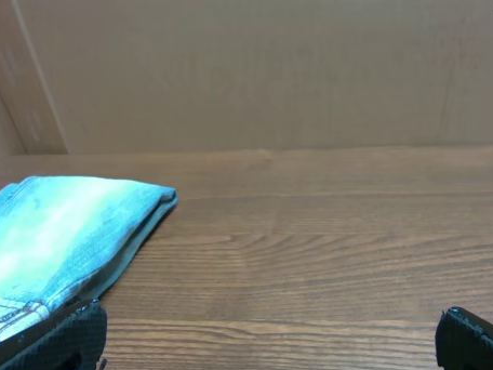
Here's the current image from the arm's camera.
> Say whether the arm needs to shift left or right to align with the paler denim seen at [37, 252].
left
> How far off is the paler denim seen at [37, 252] from whoever took this picture? (Unit: centimeters)
33cm
